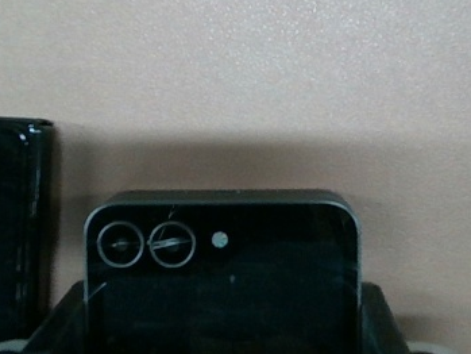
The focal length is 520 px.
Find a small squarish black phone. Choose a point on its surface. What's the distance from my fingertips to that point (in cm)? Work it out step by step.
Where the fingertips would meet: at (226, 303), depth ≈ 16.4 cm
Small squarish black phone: at (223, 296), depth ≈ 13.1 cm
Ahead = object depth - fingertip depth = 13.1 - 16.4 = -3.3 cm
Right of the fingertips ≈ 0.1 cm
Down from the fingertips ≈ -1.5 cm
Total distance = √(ahead² + right² + down²) = √((-3.3)² + 0.1² + (-1.5)²) = 3.6 cm
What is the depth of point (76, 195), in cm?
14.7
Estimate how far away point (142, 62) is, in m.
0.146
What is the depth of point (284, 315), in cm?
13.1
